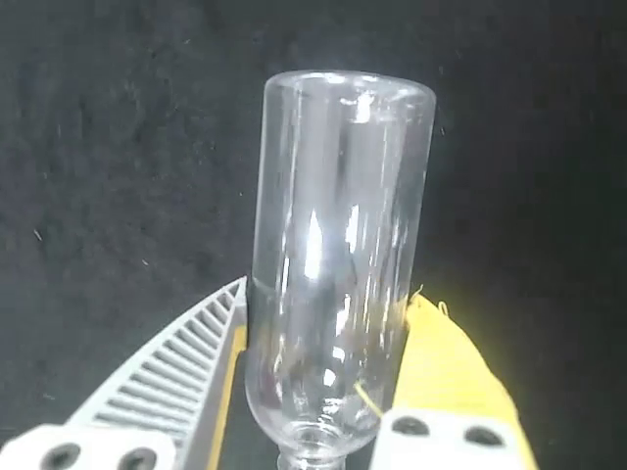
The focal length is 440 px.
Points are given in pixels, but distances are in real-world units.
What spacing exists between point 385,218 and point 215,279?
98mm

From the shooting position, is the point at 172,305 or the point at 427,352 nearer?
the point at 427,352

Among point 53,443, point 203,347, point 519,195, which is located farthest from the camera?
point 519,195

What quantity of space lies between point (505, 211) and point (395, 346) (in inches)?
3.35

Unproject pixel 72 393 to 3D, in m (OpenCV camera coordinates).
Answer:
(-0.101, 0.072, 0.197)

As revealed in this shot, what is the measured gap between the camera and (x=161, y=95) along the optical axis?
0.176 m

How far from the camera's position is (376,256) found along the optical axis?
10.7 cm

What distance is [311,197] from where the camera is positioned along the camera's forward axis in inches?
4.16

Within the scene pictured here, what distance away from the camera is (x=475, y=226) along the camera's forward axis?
17.0cm

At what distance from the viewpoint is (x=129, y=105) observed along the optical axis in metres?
0.178

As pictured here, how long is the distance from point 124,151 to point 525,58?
0.512 ft

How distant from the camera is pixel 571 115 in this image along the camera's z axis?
0.530 ft

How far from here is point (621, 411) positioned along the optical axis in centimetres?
17.3

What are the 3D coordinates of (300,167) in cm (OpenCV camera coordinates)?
(0.0, -1.5, 10.6)

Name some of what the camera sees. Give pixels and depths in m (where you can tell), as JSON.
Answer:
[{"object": "black tabletop", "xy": [118, 147], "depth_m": 0.181}, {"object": "clear plastic bottle", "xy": [338, 255]}]

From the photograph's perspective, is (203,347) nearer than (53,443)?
No

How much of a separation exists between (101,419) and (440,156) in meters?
0.139

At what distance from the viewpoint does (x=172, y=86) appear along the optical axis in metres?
0.176
